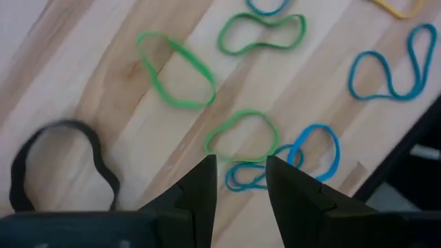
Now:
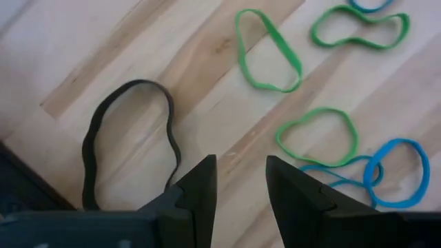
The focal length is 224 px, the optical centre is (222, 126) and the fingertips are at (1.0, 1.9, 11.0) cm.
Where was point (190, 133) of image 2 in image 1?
[123, 159]
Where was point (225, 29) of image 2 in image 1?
[131, 53]
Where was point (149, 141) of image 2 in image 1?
[82, 175]
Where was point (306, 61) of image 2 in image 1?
[219, 70]
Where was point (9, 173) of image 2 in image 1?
out of view
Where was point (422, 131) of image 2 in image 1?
[331, 115]
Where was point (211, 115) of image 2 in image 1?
[139, 137]
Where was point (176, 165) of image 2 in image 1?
[113, 193]
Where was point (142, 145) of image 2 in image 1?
[76, 180]
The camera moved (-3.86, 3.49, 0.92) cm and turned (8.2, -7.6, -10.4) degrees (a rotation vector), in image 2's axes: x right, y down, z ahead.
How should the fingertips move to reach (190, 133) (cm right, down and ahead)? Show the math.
Match in image 1: (123, 159)
Lens distortion: small
Corrected for the turn = (123, 159) rotated by (-8.2, 7.6, 10.4) degrees = (148, 174)
Disparity in x = 148 - 190 = -42 px
Pixels from centre = 148 - 222 = -74 px
Depth = (focal length · move right - pixels from centre · move ahead) / disparity = (224 · (-3.86) - (-74) · 0.92) / (-42) = (-864.64 - (-68.08)) / (-42) = -796.56 / (-42) = 19.0 cm
Right of the camera = (x - centre x) · depth / focal length = (190 - 222) · 19.0 / 224 = -2.7 cm
Down from the camera = (y - centre y) · depth / focal length = (133 - 126) · 19.0 / 224 = 0.6 cm
Offset = (right, down, depth) - fingertips = (-2.7, 0.6, 19.0) - (1.0, 1.9, 11.0) = (-3.7, -1.3, 8.0) cm
Between the fingers? no
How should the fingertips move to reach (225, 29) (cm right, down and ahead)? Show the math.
Match in image 1: (131, 53)
Lens distortion: small
Corrected for the turn = (131, 53) rotated by (-8.2, 7.6, 10.4) degrees = (177, 78)
Disparity in y = 78 - 29 = 49 px
Pixels from centre = 78 - 126 = -48 px
Depth = (focal length · move down - pixels from centre · move ahead) / disparity = (224 · 3.49 - (-48) · 0.92) / 49 = (781.76 - (-44.16)) / 49 = 825.92 / 49 = 16.9 cm
Right of the camera = (x - centre x) · depth / focal length = (225 - 222) · 16.9 / 224 = 0.2 cm
Down from the camera = (y - centre y) · depth / focal length = (29 - 126) · 16.9 / 224 = -7.3 cm
Offset = (right, down, depth) - fingertips = (0.2, -7.3, 16.9) - (1.0, 1.9, 11.0) = (-0.8, -9.2, 5.9) cm
Between the fingers? no
